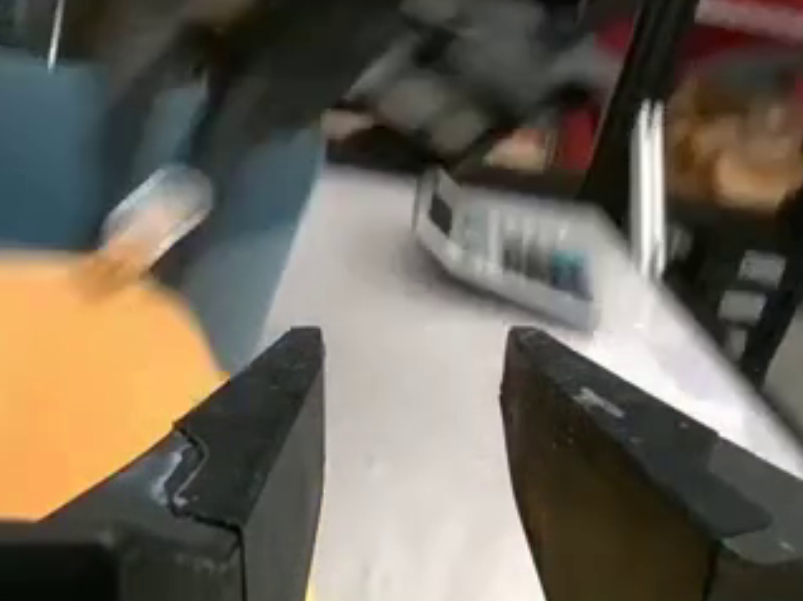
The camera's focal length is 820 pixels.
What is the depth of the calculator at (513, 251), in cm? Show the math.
Real size ≈ 14.7 cm
Endpoints: (414, 211), (589, 283)
Size in the image = √((589 - 414)² + (283 - 211)²) = 189 px
Distance from the camera = focal length × real size / size in the image = 820 × 14.7 / 189 = 63.8 cm
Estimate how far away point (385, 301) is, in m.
0.567
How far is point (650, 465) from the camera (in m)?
0.067
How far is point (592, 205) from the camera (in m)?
0.796
